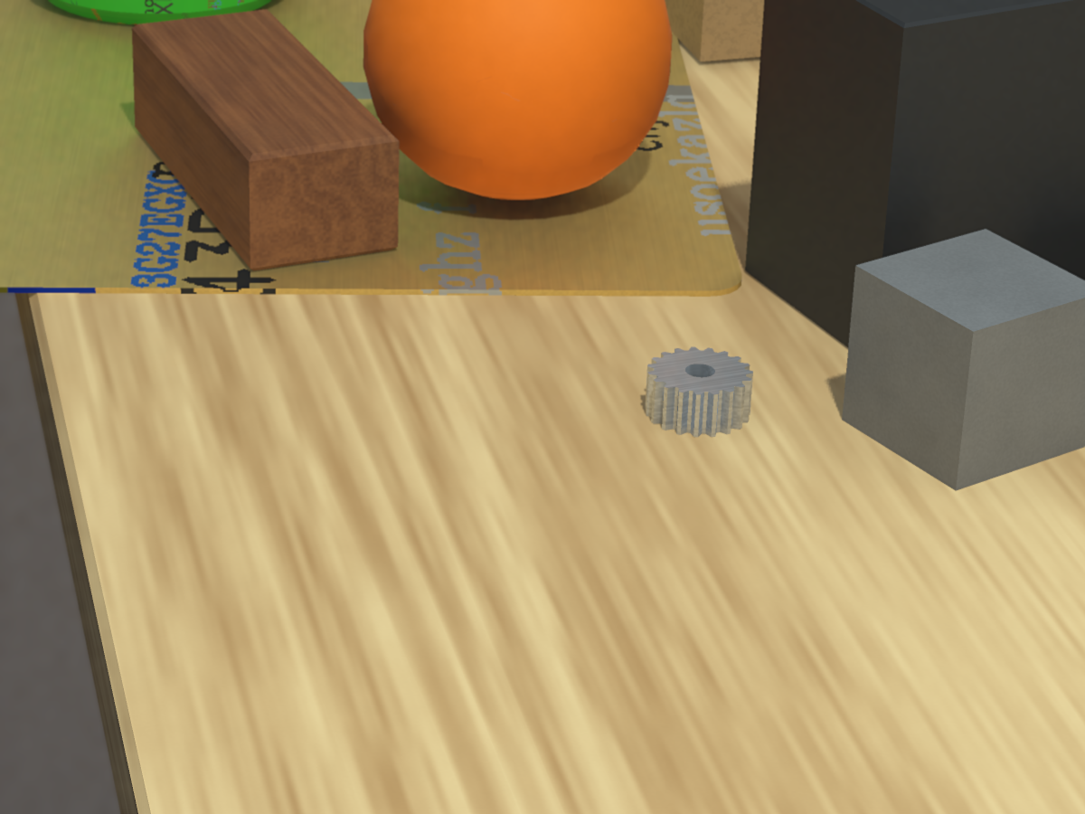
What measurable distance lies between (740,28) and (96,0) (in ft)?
0.63

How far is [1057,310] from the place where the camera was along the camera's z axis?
0.66 m

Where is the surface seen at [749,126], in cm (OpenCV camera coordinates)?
(5.9, -8.0, 85.3)

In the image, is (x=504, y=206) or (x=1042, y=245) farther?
(x=504, y=206)

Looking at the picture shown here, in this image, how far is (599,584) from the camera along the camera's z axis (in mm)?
626

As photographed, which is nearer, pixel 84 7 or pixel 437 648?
pixel 437 648

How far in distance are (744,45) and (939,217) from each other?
0.654ft

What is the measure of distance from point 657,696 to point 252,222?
8.27 inches

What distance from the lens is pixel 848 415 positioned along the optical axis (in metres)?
0.69

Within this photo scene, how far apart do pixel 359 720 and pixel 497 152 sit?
0.737 ft

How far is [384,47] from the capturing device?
768 mm

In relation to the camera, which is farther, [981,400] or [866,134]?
[866,134]

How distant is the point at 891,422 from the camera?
680 mm

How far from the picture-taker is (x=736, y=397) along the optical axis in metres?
0.69

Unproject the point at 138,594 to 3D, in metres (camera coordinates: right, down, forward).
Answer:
(-0.083, 0.039, 0.616)

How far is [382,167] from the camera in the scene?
0.75 meters

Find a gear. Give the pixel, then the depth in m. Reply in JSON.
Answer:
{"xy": [698, 392], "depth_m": 0.681}

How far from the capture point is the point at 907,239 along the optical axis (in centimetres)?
70.7
